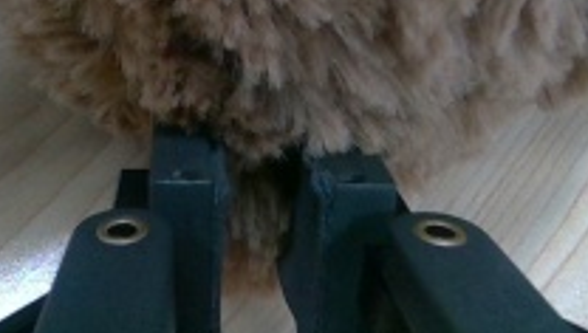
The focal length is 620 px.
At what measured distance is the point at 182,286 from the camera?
8.3 centimetres

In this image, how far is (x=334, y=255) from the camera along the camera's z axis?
0.282ft

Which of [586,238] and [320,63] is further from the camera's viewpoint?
[586,238]

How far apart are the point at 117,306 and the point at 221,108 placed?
37 millimetres

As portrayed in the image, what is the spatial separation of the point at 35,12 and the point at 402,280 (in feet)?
0.210

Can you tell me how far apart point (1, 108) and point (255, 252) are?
2.95 inches

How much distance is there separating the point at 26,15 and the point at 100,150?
0.170ft

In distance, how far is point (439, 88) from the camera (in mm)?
94

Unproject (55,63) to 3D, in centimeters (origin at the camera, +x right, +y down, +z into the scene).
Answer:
(-3.8, -1.6, 9.2)

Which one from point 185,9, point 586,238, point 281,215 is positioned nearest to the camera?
point 185,9

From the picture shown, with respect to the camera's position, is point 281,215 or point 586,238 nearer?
point 281,215

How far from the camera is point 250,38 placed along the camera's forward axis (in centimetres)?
8.1

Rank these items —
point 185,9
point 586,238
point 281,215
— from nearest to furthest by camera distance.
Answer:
1. point 185,9
2. point 281,215
3. point 586,238

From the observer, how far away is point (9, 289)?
117 millimetres

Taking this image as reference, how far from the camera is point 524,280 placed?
0.234 feet

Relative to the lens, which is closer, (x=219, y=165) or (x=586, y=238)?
(x=219, y=165)

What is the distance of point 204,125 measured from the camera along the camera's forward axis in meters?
0.092

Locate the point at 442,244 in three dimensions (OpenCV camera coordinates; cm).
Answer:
(1.8, 0.9, 7.8)

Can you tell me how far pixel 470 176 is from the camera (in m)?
0.157

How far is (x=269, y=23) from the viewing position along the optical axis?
3.19 inches

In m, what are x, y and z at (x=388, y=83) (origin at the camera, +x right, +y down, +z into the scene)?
(0.013, -0.012, 0.090)

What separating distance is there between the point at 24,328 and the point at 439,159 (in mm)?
75

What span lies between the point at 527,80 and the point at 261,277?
5.7 centimetres
